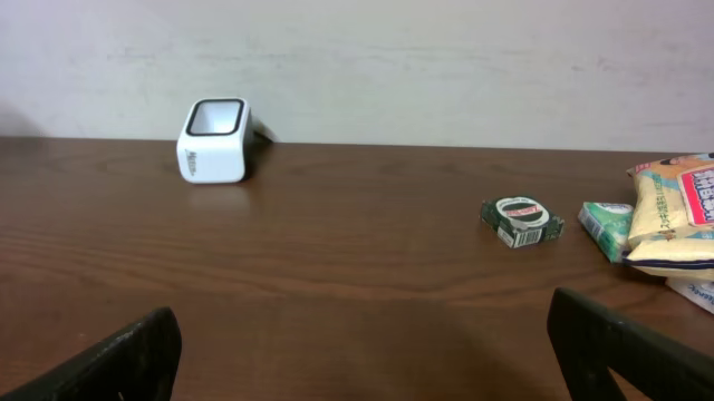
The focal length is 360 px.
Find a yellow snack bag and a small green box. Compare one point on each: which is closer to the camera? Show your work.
Yellow snack bag: pixel (671, 238), depth ≈ 30.1 cm
Small green box: pixel (524, 223), depth ≈ 37.8 cm
Depths: 30.1 < 37.8
Answer: yellow snack bag
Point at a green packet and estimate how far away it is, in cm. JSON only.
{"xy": [606, 217], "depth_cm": 37.8}
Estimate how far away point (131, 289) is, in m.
0.332
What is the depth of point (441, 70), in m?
0.535
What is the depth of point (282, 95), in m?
0.572
